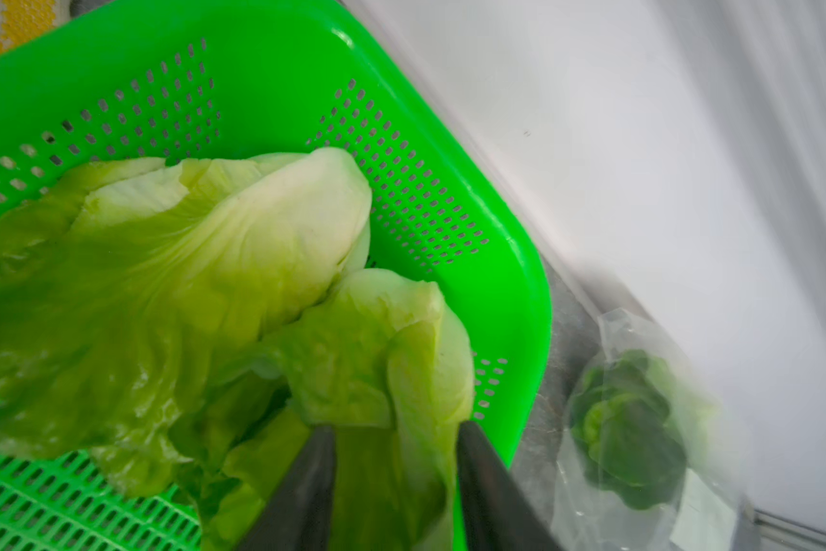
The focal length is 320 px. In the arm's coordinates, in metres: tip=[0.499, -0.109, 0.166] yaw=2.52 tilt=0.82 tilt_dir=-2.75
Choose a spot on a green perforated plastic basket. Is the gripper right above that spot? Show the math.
Green perforated plastic basket: at (513, 253)
Where the gripper would land: (389, 441)
Offset right in the image ≈ 0.124 m
Offset up in the image ≈ 0.076 m
Image right, in the arm's axes = (cos(yaw), sin(yaw)) = (cos(2.52), sin(2.52)) = (-0.813, 0.582)
Image up, in the arm's axes = (-sin(yaw), cos(yaw)) = (-0.582, -0.813)
Move = offset right · image right + offset up · image up = 0.124 · (-0.813, 0.582) + 0.076 · (-0.582, -0.813) = (-0.145, 0.010) m
Target = tip + move = (0.499, -0.109) + (-0.145, 0.010) = (0.354, -0.099) m
Distance to move = √((-0.145)² + 0.010²) = 0.145 m
Lined up (within 0.02 m)? 0.145 ≥ 0.02, so no
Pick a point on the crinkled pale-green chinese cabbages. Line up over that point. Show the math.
Crinkled pale-green chinese cabbages: at (184, 274)
Where the gripper would land: (389, 441)
Offset right in the image ≈ -0.058 m
Offset up in the image ≈ 0.050 m
Image right, in the arm's axes = (cos(yaw), sin(yaw)) = (cos(2.52), sin(2.52)) = (-0.813, 0.582)
Image up, in the arm's axes = (-sin(yaw), cos(yaw)) = (-0.582, -0.813)
Move = offset right · image right + offset up · image up = -0.058 · (-0.813, 0.582) + 0.050 · (-0.582, -0.813) = (0.018, -0.074) m
Target = tip + move = (0.499, -0.109) + (0.018, -0.074) = (0.517, -0.183) m
Distance to move = √(0.018² + (-0.074)²) = 0.076 m
Lined up before the move (within 0.02 m)? 0.076 ≥ 0.02, so no
